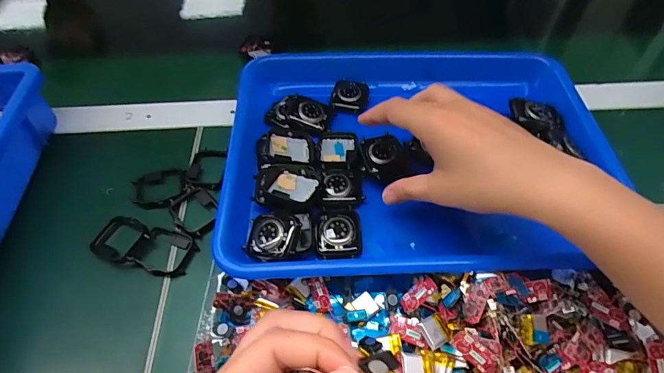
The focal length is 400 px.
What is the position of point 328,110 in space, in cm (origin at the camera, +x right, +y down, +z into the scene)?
(-0.3, -7.5, 39.0)

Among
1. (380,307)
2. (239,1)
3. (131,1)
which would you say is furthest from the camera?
(239,1)

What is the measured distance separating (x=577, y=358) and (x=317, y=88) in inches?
12.98

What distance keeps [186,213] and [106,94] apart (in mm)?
1203

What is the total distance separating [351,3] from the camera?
229.9cm

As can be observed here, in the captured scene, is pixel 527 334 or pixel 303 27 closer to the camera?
pixel 527 334

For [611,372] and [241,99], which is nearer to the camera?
[611,372]

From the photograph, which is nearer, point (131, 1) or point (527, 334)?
point (527, 334)

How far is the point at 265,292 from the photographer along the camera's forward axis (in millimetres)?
298

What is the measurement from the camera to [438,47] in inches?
88.27

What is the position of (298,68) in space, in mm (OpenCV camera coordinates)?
(-36, -125, 418)

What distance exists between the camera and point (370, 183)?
0.347m

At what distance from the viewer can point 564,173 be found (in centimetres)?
23.0

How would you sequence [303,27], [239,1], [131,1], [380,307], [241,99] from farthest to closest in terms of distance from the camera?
[239,1], [131,1], [303,27], [241,99], [380,307]

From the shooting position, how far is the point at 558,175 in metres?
0.230

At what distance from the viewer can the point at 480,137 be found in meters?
0.248

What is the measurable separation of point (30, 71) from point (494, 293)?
448mm

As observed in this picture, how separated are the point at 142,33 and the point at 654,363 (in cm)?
162.6

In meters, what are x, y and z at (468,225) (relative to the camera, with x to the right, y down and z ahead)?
(0.112, 0.032, 0.323)

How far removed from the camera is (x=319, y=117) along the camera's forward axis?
37.9 cm

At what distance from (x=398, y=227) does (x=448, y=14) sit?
2.131 meters

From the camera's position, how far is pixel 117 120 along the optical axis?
0.424 meters

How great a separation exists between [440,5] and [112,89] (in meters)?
1.668
